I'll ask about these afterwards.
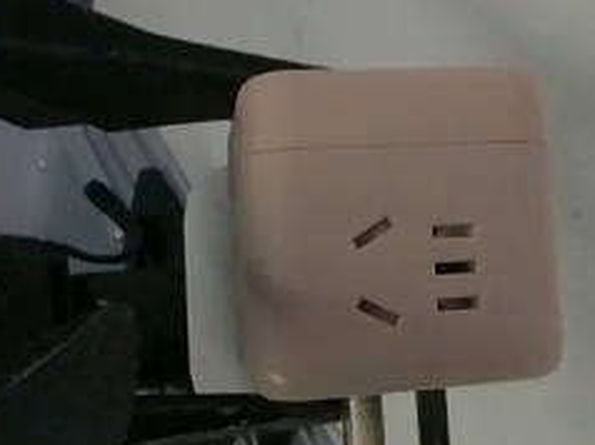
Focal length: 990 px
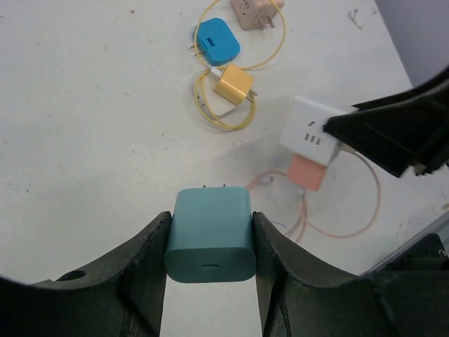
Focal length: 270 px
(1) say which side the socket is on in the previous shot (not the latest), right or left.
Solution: right
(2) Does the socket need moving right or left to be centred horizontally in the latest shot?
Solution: left
